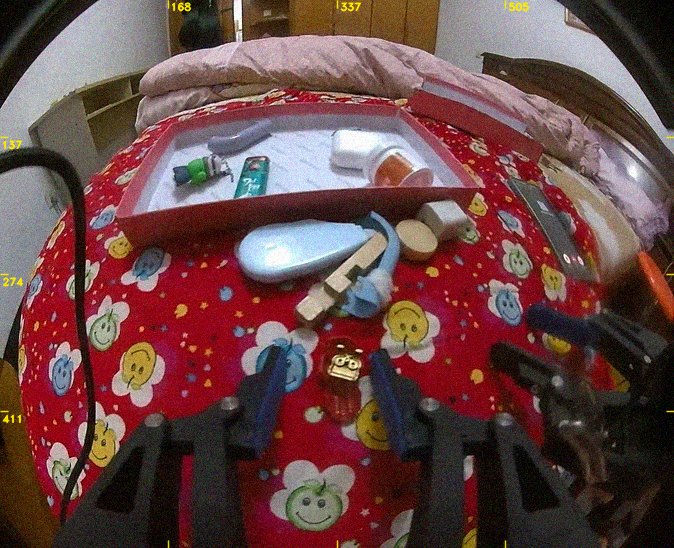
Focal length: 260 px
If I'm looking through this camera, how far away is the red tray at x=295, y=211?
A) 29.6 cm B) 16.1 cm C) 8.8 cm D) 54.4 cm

B

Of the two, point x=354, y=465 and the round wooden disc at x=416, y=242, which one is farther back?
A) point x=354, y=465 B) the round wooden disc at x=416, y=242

B

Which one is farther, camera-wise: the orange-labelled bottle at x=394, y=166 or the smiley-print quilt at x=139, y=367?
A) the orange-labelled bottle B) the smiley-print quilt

A

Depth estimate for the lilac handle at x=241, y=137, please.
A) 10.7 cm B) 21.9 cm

B

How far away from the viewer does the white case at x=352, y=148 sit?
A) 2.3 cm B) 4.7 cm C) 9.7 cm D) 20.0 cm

D

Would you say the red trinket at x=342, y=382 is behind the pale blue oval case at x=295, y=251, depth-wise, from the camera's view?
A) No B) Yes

A

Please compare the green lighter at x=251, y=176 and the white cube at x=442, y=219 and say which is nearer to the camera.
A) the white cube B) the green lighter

A

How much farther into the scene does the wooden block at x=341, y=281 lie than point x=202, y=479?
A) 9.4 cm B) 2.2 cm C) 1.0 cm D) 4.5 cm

A

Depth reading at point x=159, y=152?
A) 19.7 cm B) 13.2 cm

A

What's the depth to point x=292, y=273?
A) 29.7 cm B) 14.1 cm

B

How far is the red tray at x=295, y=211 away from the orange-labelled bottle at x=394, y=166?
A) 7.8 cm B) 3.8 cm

A

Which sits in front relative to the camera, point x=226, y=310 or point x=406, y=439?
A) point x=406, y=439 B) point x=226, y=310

A

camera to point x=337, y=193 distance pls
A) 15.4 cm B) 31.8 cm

A

